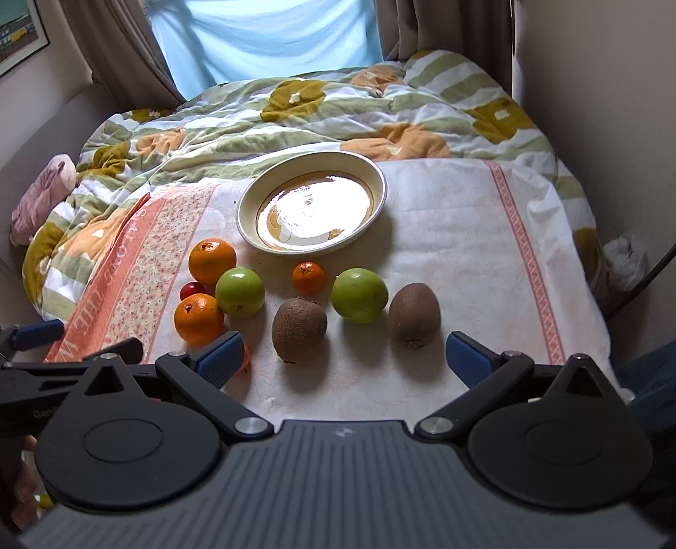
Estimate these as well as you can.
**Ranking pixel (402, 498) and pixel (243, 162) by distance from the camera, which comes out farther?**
pixel (243, 162)

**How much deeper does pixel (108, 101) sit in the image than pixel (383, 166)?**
76.5 centimeters

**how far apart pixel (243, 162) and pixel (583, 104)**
111.4 centimeters

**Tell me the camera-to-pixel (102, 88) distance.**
119.7 centimeters

